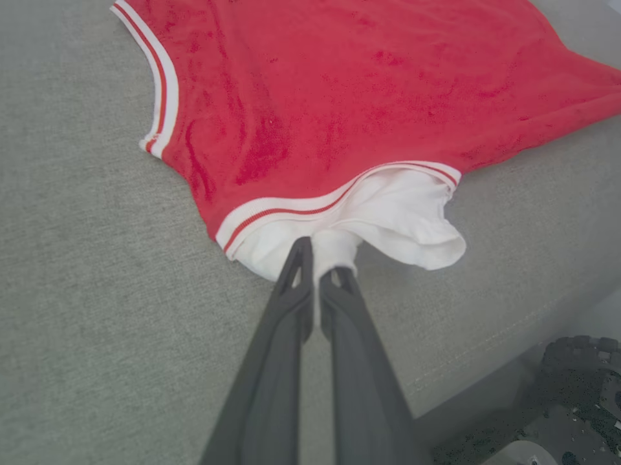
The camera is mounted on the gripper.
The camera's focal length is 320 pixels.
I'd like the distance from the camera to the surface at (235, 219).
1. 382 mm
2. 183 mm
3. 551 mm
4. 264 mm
2
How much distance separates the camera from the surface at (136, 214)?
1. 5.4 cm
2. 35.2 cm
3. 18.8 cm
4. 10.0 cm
3
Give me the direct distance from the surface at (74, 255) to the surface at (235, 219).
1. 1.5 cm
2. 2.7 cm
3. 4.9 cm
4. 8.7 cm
4
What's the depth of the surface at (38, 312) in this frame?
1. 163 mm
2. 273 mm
1
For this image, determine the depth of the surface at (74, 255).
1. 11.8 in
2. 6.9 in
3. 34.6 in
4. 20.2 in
2
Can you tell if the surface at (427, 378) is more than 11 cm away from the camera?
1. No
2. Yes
2
